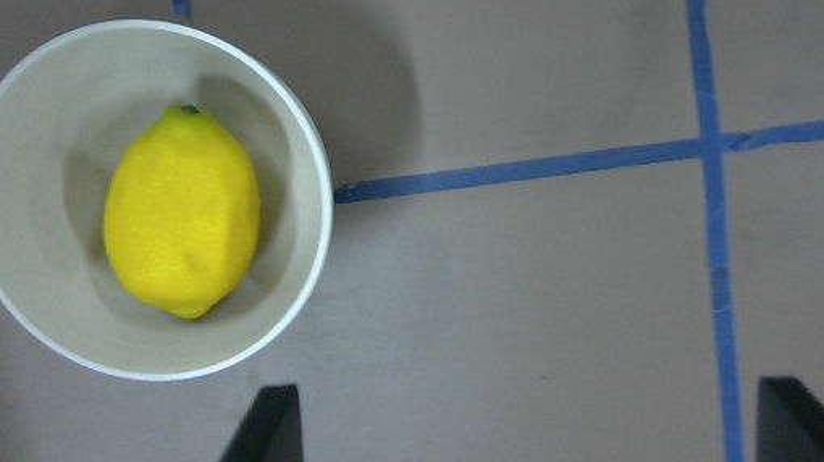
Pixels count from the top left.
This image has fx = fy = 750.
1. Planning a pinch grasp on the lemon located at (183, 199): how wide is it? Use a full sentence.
The width of the lemon located at (183, 199) is 77 mm.
